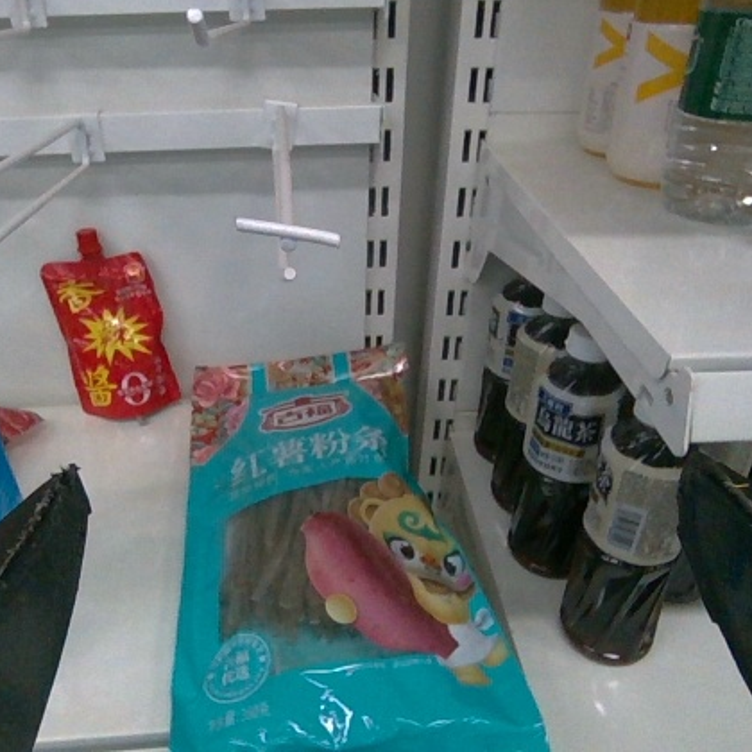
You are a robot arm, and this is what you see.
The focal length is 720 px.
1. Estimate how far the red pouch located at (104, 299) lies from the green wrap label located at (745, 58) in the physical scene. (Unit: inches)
Best guess: 19.4 inches.
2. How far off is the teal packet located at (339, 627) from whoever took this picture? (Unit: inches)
Roughly 16.3 inches from the viewpoint.
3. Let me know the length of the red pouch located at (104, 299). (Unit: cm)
Estimated 17.5 centimetres.
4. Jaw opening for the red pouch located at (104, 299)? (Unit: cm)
8.9 centimetres, roughly.
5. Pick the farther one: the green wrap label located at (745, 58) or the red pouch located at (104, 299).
It would be the red pouch.
